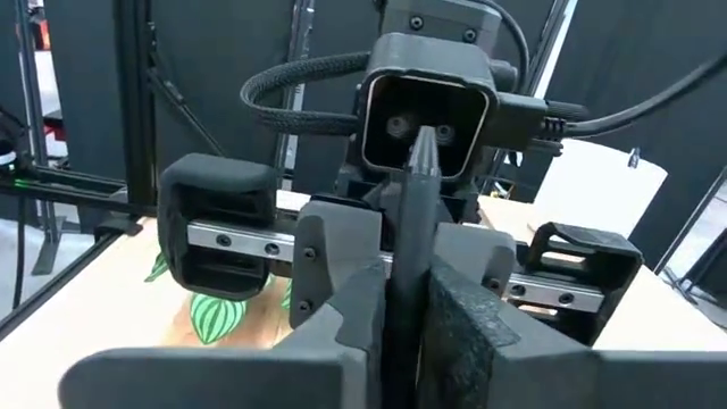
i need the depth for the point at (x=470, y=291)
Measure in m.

0.08 m

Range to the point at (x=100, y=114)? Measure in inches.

53 in

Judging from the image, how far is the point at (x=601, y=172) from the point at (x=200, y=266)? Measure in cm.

47 cm

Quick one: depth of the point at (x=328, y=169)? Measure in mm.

1460 mm

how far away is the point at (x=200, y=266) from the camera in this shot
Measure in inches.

6 in

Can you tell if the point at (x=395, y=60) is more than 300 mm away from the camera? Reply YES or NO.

NO

